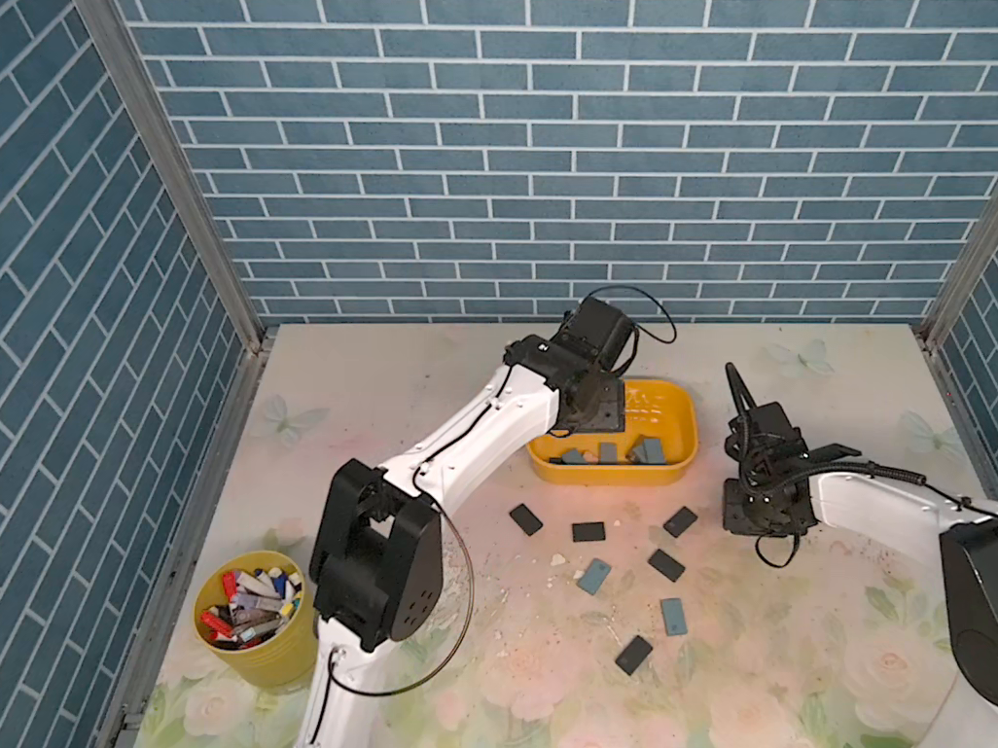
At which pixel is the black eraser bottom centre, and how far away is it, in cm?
(628, 659), 87.4 cm
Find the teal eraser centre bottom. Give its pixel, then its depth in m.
(675, 623), 0.901 m
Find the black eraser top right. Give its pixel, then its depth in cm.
(684, 518), 100.0 cm
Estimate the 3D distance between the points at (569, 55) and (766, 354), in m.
0.581
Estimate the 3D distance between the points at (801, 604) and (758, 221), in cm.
56.6
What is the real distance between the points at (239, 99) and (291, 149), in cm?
8.6
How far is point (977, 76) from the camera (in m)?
0.930
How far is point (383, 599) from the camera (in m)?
0.551
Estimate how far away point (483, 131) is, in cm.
98.0
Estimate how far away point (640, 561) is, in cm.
96.4
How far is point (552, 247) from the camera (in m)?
1.139
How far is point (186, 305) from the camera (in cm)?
106.6
